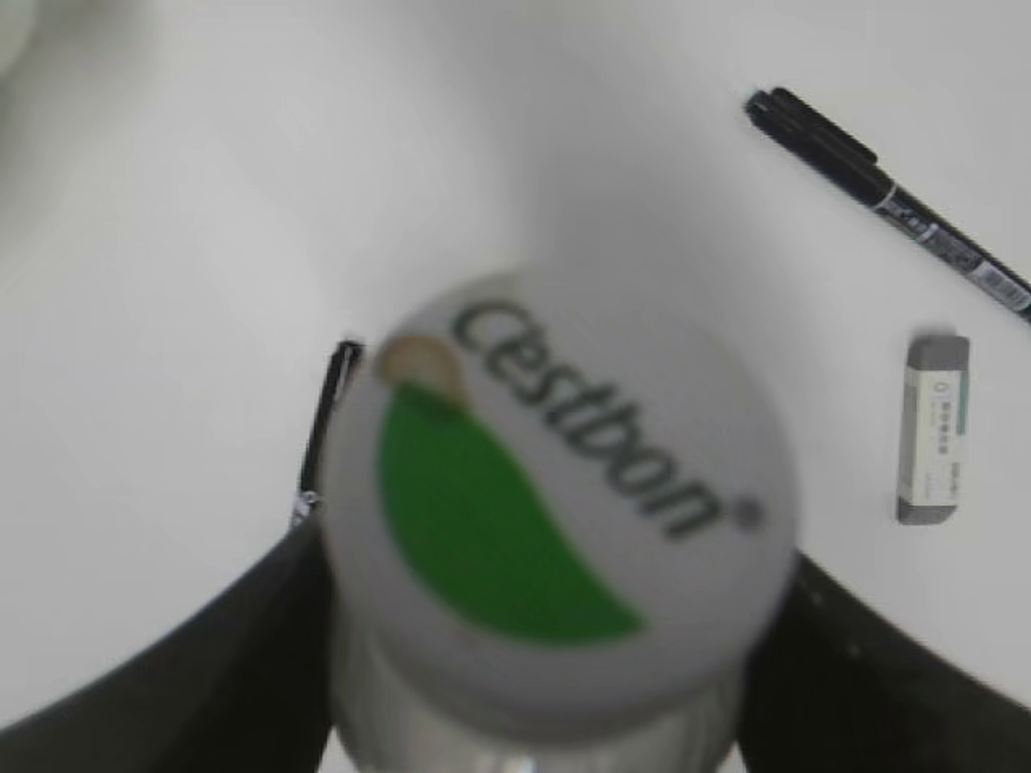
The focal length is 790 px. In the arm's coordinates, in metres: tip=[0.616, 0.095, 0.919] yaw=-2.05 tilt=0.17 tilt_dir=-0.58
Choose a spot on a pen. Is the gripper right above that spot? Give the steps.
Pen: at (822, 144)
Spot straight below the gripper: (519, 382)
Gap right in the image ≈ 0.089 m
Gap up in the image ≈ 0.074 m
Image right, in the arm's axes = (cos(yaw), sin(yaw)) = (cos(-2.05), sin(-2.05)) = (-0.461, -0.887)
Image up, in the arm's axes = (-sin(yaw), cos(yaw)) = (0.887, -0.461)
Move = gap right × image right + gap up × image up = 0.089 × (-0.461, -0.887) + 0.074 × (0.887, -0.461) = (0.025, -0.113) m
Goal = tip + move = (0.616, 0.095) + (0.025, -0.113) = (0.641, -0.018) m
Length of the move = √(0.025² + (-0.113)²) = 0.116 m
Lined up (within 0.02 m)? 0.116 ≥ 0.02, so no
